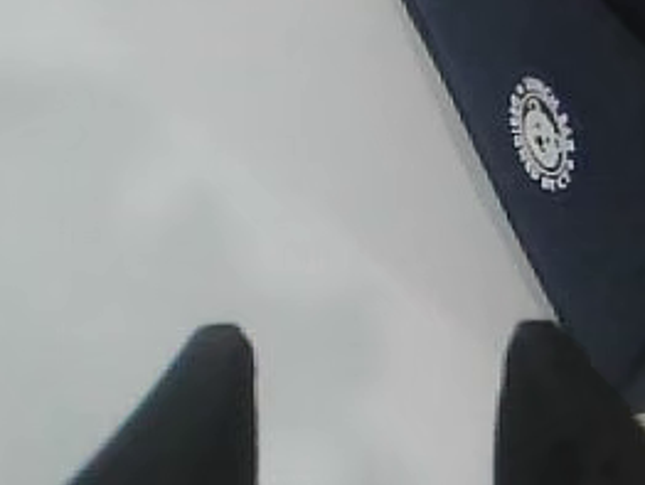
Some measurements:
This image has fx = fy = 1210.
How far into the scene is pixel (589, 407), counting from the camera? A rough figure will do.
100 mm

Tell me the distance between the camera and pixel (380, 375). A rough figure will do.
378 mm

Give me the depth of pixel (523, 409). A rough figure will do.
104 mm

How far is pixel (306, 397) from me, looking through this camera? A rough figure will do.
374 mm

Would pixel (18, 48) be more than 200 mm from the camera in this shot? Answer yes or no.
yes

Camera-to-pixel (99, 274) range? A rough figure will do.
397 mm

